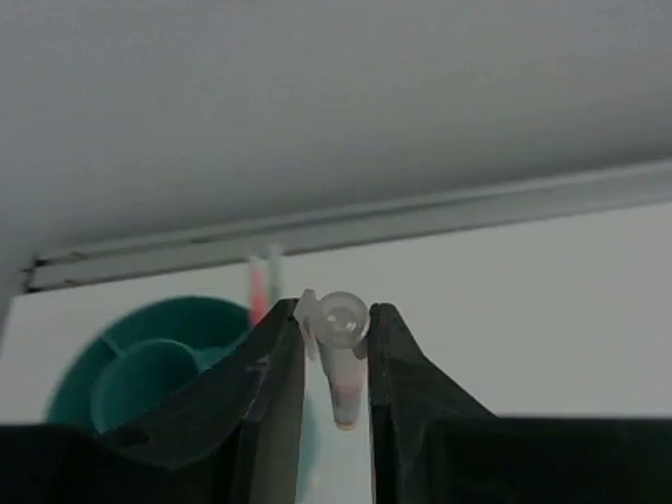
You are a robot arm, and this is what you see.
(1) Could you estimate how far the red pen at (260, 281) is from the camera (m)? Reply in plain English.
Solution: Depth: 0.381 m.
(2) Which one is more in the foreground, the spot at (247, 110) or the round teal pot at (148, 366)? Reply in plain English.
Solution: The round teal pot at (148, 366), by the look of it.
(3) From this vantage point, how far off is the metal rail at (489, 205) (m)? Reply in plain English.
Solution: It's 0.542 m away.
